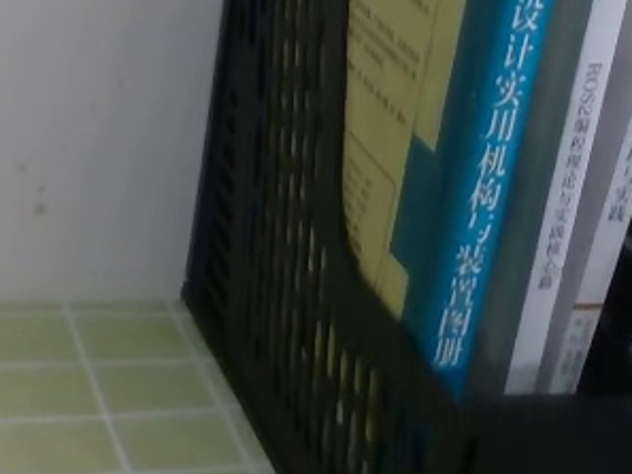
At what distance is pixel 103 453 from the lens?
0.521m

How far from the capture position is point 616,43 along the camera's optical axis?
1.296 feet

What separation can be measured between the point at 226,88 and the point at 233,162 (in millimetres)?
33

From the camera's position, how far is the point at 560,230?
1.353 ft

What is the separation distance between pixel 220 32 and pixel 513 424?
261 millimetres

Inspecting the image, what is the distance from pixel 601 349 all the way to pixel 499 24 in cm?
16.8

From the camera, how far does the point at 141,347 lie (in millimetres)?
599

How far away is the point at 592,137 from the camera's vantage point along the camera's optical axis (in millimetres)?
400

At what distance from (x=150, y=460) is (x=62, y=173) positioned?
14.3cm

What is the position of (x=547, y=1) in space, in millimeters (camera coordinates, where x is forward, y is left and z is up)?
(371, -66, 67)

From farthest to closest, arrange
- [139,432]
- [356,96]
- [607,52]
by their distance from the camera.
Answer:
1. [139,432]
2. [356,96]
3. [607,52]

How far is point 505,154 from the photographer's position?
0.392 m

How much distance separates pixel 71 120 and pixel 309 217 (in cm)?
13.7

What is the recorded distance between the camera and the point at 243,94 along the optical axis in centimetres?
55.7

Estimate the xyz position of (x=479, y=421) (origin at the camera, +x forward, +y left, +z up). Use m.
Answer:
(0.387, -0.049, -0.056)

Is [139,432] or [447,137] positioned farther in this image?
[139,432]

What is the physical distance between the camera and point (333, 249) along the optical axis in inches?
18.82

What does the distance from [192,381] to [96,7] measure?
0.163m

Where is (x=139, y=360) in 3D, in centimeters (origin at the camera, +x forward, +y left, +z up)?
(58.7, 7.8, -5.5)

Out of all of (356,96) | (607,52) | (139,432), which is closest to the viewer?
(607,52)

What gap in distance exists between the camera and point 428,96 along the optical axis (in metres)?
0.405

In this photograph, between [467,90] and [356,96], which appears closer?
[467,90]
